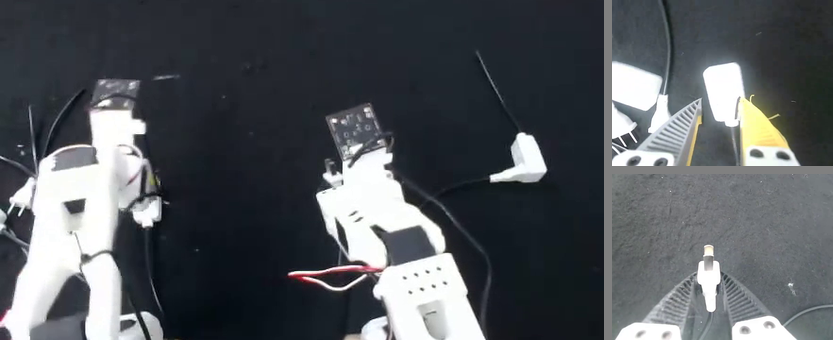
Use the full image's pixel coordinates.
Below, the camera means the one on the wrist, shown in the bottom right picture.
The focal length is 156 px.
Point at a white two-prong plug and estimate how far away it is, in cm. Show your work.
Location: (709, 293)
Edge pixels: (697, 277), (720, 279)
Span in the image = sqrt((720 - 697)^2 + (279 - 277)^2) = 23 px
True span ≈ 1.7 cm
Depth = focal length * true span / span in the image = 156 * 1.7 / 23 = 11.5 cm
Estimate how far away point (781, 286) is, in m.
0.183
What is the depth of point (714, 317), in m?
0.174
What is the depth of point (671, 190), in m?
0.203
